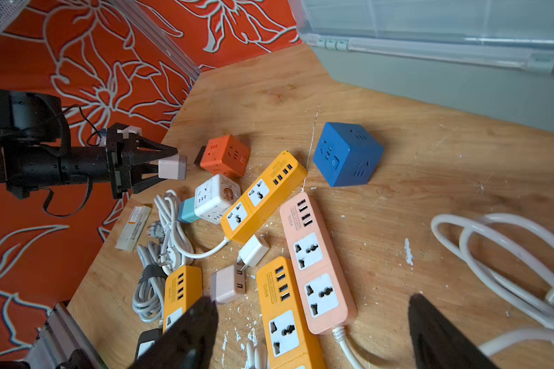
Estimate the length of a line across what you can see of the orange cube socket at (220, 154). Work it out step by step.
Physical size ~ 8.3 cm
Edges: (204, 149), (247, 163)
Apparent size = sqrt((247 - 204)**2 + (163 - 149)**2) = 45 px
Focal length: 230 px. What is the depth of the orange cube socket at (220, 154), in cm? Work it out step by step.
Depth = focal length * physical size / apparent size = 230 * 8.3 / 45 = 42.4 cm
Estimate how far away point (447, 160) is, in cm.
28.7
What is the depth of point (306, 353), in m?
0.238
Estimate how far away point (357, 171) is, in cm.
29.6
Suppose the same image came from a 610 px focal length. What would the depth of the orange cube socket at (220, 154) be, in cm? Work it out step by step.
Depth = focal length * physical size / apparent size = 610 * 8.3 / 45 = 112.5 cm
